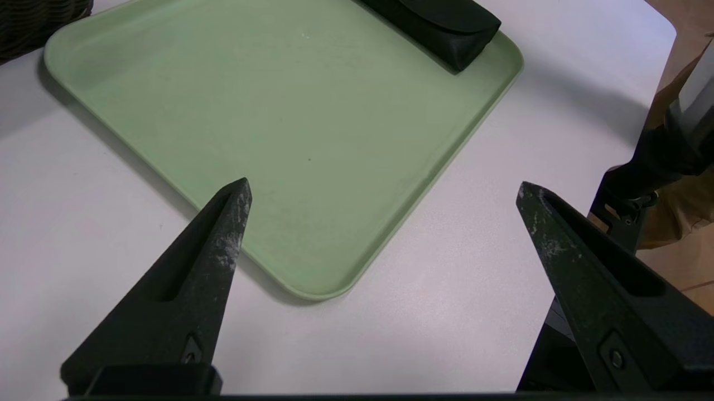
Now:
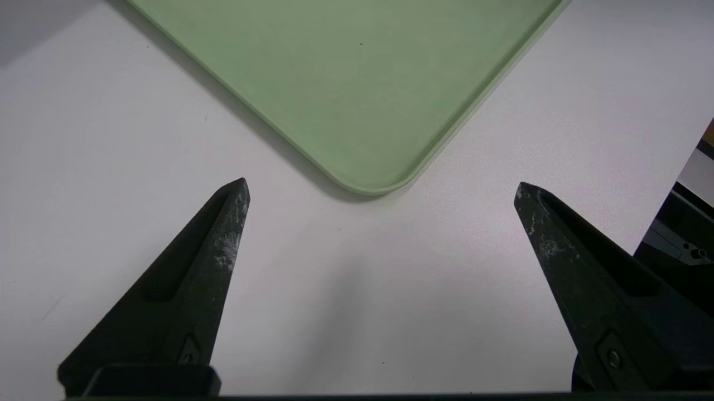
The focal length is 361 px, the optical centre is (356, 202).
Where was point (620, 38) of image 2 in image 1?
[516, 158]
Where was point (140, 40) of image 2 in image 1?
[97, 146]
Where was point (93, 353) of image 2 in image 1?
on the gripper
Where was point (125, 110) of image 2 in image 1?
[75, 215]
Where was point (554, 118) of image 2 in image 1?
[469, 225]
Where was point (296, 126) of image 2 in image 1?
[248, 233]
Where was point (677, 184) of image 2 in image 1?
hidden
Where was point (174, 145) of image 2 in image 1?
[124, 251]
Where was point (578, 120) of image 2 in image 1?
[488, 227]
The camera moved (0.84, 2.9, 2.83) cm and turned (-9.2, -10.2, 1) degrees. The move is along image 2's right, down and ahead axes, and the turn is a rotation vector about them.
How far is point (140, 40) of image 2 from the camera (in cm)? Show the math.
In image 1: (97, 146)
Lens distortion: small
Corrected for the turn = (97, 146) rotated by (9.2, 10.2, -1) degrees = (176, 97)
Parallax in y = 97 - 40 = 57 px
Pixels from centre = 97 - 202 = -105 px
Depth = (focal length × move down - pixels from centre × move ahead) / parallax = (361 × 2.9 - (-105) × 2.83) / 57 = (1046.9 - (-297.15)) / 57 = 1344.05 / 57 = 23.6 cm
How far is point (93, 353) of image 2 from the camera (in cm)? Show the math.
In image 1: it moves with the camera, so can't triangulate
Depth by eye ≈ 6.3 cm
